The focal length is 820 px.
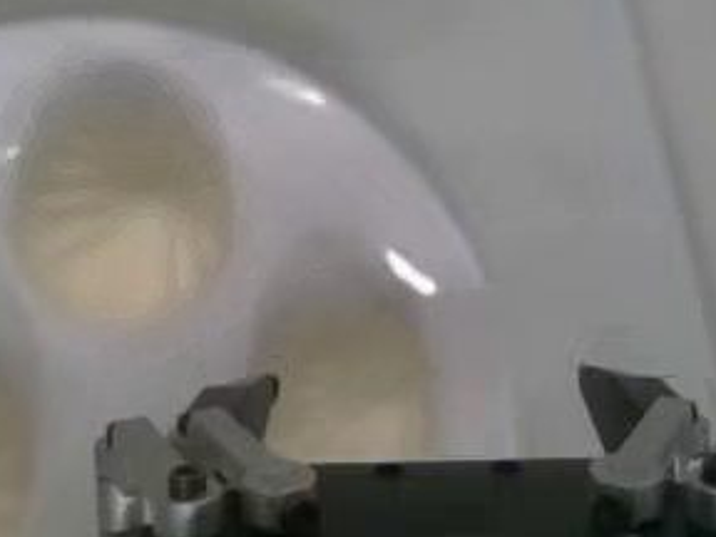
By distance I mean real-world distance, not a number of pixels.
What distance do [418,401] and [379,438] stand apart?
0.025 m

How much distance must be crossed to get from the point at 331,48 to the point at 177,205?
13.2 cm

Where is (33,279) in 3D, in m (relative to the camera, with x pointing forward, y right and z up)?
(0.313, -0.120, -0.004)

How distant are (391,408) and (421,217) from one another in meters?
0.087

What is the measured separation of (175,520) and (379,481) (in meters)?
0.041

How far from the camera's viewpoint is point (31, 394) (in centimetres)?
31.0

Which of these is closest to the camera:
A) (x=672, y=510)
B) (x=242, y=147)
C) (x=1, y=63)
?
(x=672, y=510)

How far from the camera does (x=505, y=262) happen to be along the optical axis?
0.417m

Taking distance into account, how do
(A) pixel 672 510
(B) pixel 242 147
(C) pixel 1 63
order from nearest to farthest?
(A) pixel 672 510
(C) pixel 1 63
(B) pixel 242 147

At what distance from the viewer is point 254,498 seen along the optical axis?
0.503 ft

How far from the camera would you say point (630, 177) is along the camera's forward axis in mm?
467

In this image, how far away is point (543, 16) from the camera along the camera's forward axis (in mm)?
461

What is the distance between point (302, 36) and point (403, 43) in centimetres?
5.6

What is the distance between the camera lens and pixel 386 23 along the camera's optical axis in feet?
1.355

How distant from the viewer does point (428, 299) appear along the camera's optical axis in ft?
1.242

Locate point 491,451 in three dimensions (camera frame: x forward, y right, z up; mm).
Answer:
(376, 61, -83)

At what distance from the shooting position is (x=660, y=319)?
1.494 feet

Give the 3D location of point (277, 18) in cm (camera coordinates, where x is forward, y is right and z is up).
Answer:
(38.6, -3.8, 11.9)

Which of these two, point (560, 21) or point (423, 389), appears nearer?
point (423, 389)

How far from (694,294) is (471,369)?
0.174 meters

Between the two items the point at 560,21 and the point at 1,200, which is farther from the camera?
the point at 560,21

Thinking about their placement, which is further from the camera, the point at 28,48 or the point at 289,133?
the point at 289,133

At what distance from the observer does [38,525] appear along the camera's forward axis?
0.995 feet
